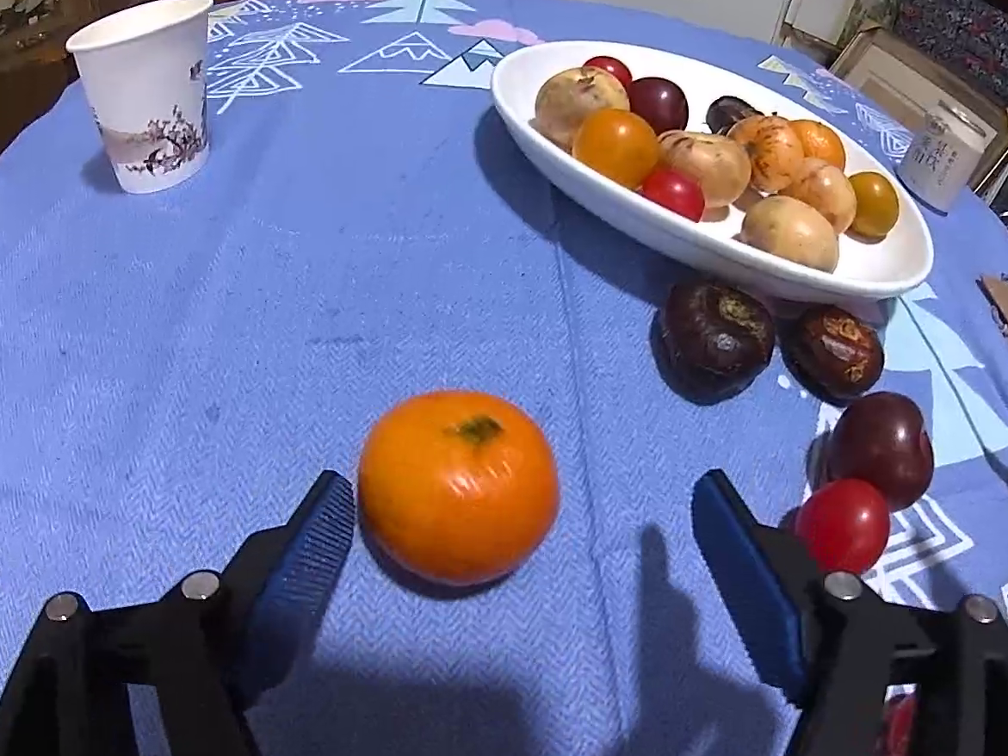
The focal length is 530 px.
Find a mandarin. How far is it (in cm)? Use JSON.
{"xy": [458, 486], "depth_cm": 10.1}
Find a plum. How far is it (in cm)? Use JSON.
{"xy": [880, 439], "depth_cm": 13.1}
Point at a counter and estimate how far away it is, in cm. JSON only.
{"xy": [273, 310], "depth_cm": 16.6}
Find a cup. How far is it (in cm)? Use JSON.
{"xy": [148, 108], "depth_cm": 17.2}
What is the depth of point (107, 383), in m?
0.13
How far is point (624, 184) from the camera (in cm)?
21.2
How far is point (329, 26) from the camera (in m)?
0.38
